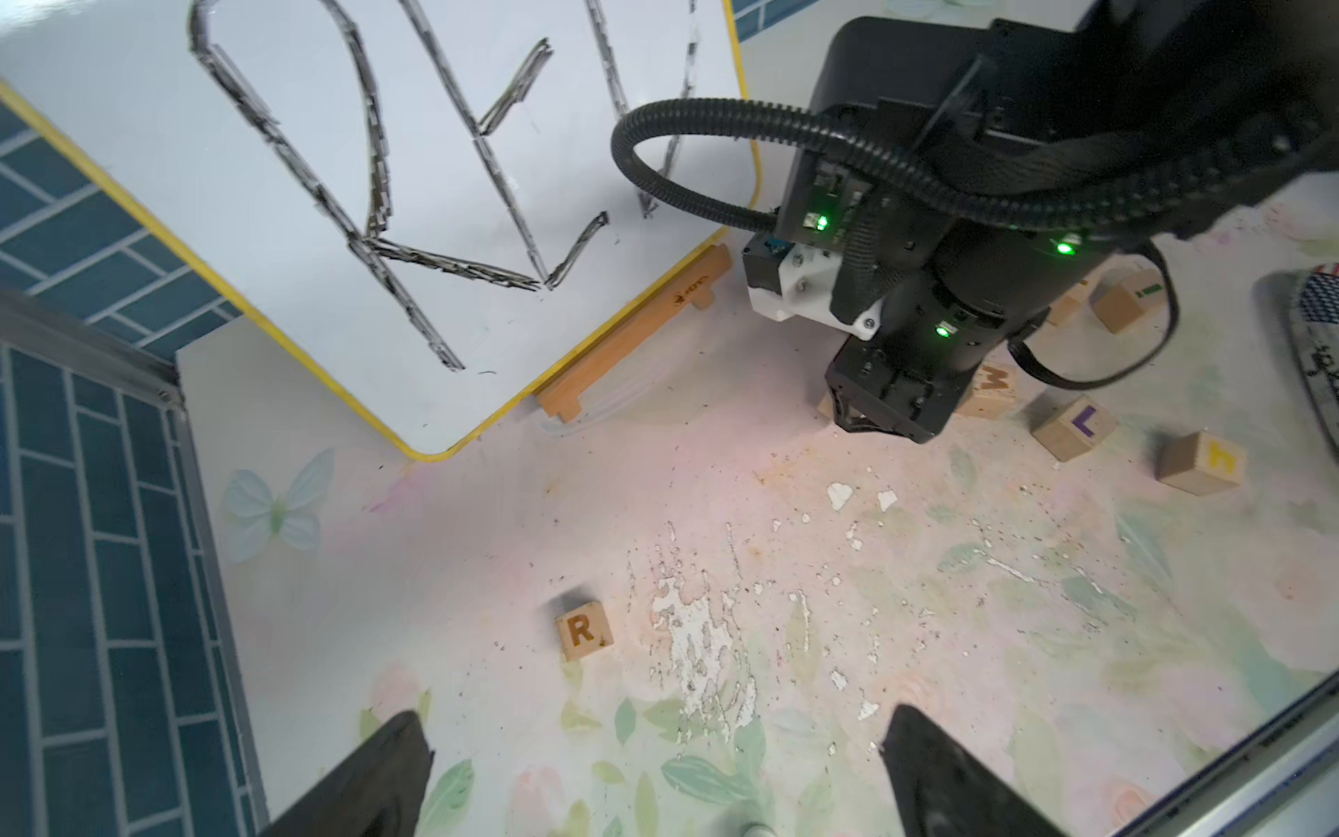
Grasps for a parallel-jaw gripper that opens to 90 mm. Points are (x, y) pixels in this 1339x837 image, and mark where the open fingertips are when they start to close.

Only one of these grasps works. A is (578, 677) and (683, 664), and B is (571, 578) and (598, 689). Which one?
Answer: B

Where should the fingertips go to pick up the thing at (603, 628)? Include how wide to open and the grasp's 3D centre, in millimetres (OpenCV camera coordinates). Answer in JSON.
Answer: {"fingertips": [[555, 643], [623, 617]], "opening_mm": 53, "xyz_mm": [-48, 127, 349]}

